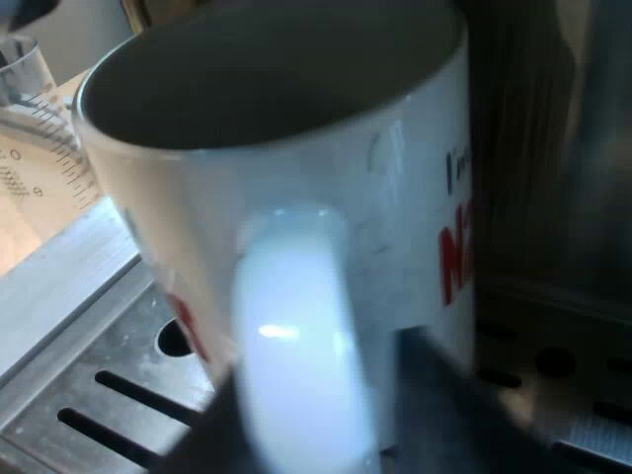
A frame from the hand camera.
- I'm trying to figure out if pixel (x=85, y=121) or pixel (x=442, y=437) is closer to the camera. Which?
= pixel (x=442, y=437)
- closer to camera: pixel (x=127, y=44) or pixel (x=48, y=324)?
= pixel (x=127, y=44)
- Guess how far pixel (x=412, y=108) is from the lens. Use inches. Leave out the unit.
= 4.1
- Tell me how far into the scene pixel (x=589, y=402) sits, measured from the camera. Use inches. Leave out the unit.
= 6.2
